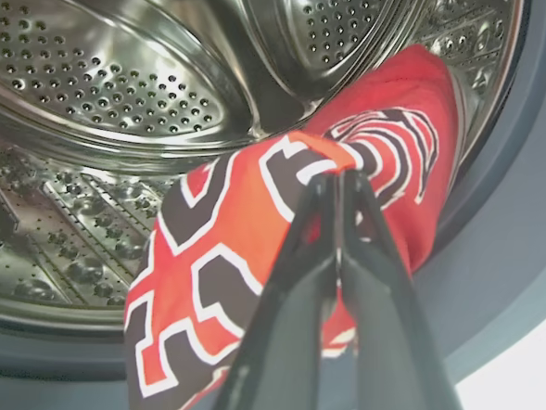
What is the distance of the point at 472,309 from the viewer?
218mm

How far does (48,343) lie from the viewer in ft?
0.81

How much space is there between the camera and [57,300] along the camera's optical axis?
0.27 metres

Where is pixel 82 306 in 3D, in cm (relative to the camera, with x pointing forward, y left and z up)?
(27.9, 10.4, -5.5)

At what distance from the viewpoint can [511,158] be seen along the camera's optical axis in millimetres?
217

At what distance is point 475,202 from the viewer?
0.787 ft

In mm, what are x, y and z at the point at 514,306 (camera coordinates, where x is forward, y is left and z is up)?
(200, -109, -47)

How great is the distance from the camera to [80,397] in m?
0.23

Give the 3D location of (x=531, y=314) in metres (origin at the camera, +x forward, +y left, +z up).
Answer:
(0.193, -0.114, -0.050)

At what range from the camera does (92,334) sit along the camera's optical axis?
0.870ft

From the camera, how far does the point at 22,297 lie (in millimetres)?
259

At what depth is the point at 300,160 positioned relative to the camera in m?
0.12
